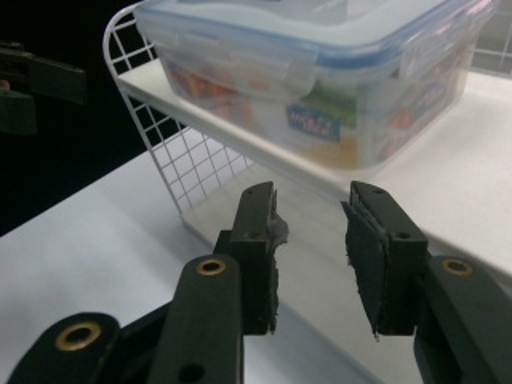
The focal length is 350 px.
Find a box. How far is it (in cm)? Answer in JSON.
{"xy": [332, 74], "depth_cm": 13.2}
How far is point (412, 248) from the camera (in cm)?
7.6
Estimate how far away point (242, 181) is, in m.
0.482
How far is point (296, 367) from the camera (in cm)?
30.6
